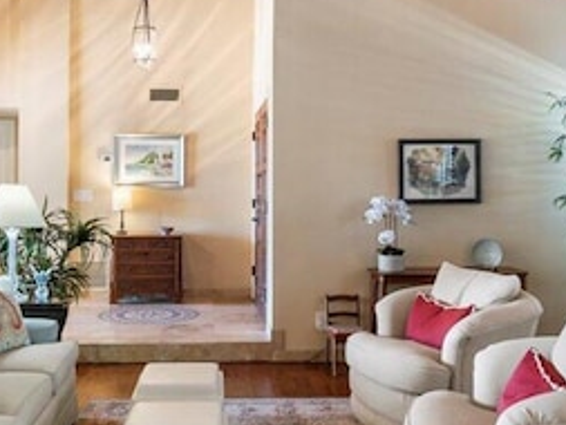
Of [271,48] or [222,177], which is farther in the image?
[222,177]

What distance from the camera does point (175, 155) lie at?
7.61m

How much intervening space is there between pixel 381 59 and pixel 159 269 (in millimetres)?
3255

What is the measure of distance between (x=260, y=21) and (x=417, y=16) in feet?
6.10

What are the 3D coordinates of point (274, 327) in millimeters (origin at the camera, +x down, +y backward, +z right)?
(924, -5504, -86)

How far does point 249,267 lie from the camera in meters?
7.79

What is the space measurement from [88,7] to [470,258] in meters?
5.02

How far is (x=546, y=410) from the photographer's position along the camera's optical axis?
2.22 metres

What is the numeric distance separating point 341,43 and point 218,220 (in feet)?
9.65

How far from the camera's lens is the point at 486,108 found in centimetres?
563

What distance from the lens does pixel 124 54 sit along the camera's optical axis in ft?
24.9

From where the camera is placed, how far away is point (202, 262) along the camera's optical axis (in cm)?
772

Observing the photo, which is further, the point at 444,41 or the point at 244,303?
the point at 244,303

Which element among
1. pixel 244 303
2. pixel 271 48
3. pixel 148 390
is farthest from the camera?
pixel 244 303

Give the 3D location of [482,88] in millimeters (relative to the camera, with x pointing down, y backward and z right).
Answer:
(-1019, -5624, 1609)

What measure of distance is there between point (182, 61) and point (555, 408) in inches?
245

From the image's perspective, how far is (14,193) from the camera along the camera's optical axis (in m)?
4.54

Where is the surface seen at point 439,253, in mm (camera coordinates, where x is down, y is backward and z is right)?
(330, -5612, 1255)

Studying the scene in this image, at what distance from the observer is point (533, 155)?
18.6 feet

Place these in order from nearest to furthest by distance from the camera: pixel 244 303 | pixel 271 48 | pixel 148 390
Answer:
1. pixel 148 390
2. pixel 271 48
3. pixel 244 303

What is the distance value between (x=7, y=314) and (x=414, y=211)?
3.24 meters

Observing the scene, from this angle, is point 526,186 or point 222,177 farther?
point 222,177

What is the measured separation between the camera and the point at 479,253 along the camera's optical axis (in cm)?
551
